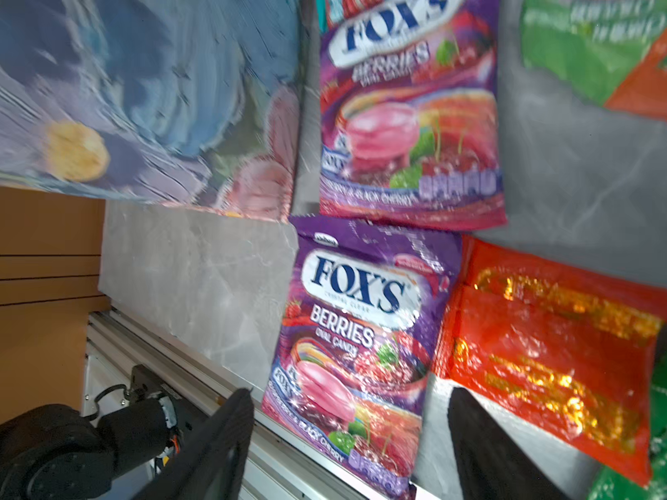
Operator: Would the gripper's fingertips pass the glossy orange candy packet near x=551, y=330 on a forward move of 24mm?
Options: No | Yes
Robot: No
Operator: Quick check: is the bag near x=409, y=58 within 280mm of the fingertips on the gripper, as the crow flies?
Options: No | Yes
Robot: Yes
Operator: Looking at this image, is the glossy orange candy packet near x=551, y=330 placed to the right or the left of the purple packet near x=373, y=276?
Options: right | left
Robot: right
